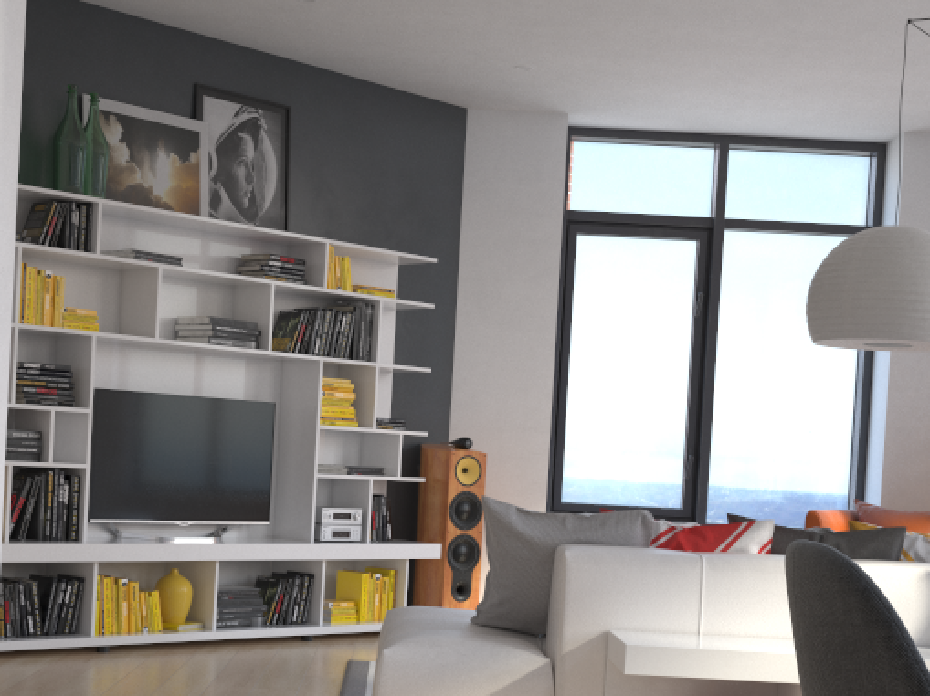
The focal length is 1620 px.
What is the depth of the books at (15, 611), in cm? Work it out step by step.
Edge pixels: (16, 579), (16, 637)
Real size ~ 25.7 cm
Size in the image = 637 - 579 = 58 px
Distance from the camera = focal length * real size / size in the image = 1620 * 25.7 / 58 = 717.8 cm
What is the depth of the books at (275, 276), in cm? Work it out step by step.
Edge pixels: (249, 276), (304, 279)
Real size ~ 28.3 cm
Size in the image = sqrt((304 - 249)**2 + (279 - 276)**2) = 55 px
Distance from the camera = focal length * real size / size in the image = 1620 * 28.3 / 55 = 833.6 cm
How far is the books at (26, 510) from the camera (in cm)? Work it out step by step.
Edge pixels: (28, 472), (24, 540)
Real size ~ 30.7 cm
Size in the image = sqrt((28 - 24)**2 + (540 - 472)**2) = 68 px
Distance from the camera = focal length * real size / size in the image = 1620 * 30.7 / 68 = 731.4 cm
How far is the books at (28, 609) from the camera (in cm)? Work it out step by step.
Edge pixels: (31, 576), (33, 636)
Real size ~ 26.7 cm
Size in the image = sqrt((33 - 31)**2 + (636 - 576)**2) = 60 px
Distance from the camera = focal length * real size / size in the image = 1620 * 26.7 / 60 = 720.9 cm
